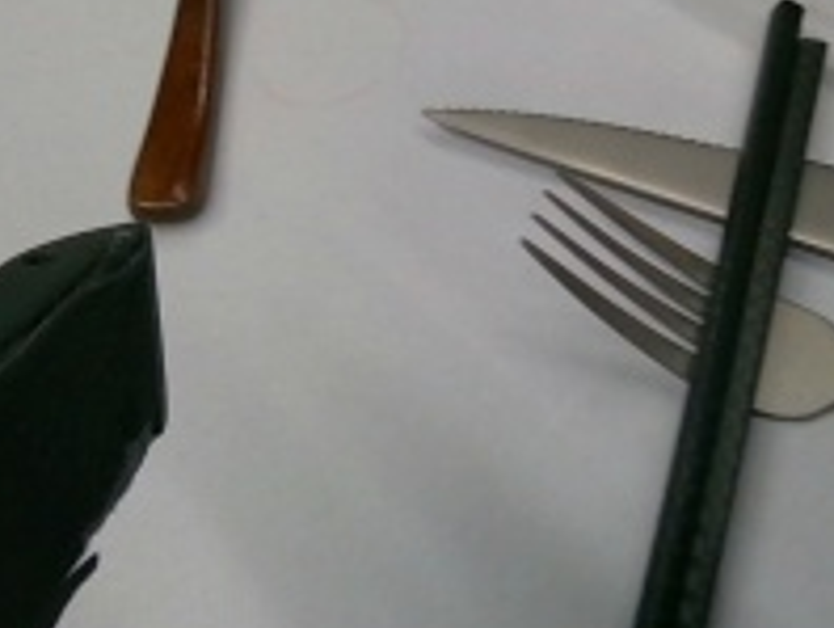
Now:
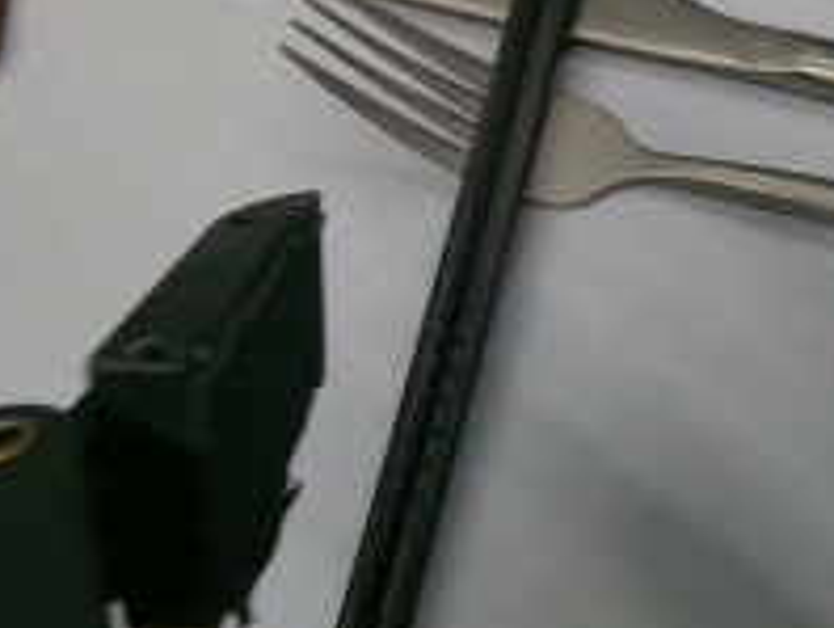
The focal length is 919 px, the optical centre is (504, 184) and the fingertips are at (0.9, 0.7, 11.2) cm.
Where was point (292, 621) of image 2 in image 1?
out of view
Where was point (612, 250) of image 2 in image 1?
out of view
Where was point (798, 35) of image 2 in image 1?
out of view
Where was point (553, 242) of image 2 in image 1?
[779, 457]
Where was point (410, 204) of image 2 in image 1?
[628, 400]
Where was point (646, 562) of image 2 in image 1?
out of view
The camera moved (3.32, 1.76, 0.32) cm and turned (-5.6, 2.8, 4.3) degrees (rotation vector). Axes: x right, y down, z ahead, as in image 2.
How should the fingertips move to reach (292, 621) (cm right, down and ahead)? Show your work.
Match in image 1: out of view, so can't triangulate
Depth ≈ 13.2 cm
Right of the camera = (x - centre x) × depth / focal length = (292 - 504) × 13.2 / 919 = -3.0 cm
Down from the camera = (y - centre y) × depth / focal length = (621 - 184) × 13.2 / 919 = 6.3 cm
Offset = (right, down, depth) - fingertips = (-3.0, 6.3, 13.2) - (0.9, 0.7, 11.2) = (-3.9, 5.6, 2.0) cm
Between the fingers? no
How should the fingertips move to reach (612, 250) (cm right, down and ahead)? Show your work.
Match in image 1: out of view, so can't triangulate
Depth ≈ 15.5 cm
Right of the camera = (x - centre x) × depth / focal length = (612 - 504) × 15.5 / 919 = 1.8 cm
Down from the camera = (y - centre y) × depth / focal length = (250 - 184) × 15.5 / 919 = 1.1 cm
Offset = (right, down, depth) - fingertips = (1.8, 1.1, 15.5) - (0.9, 0.7, 11.2) = (0.9, 0.4, 4.3) cm
Between the fingers? no
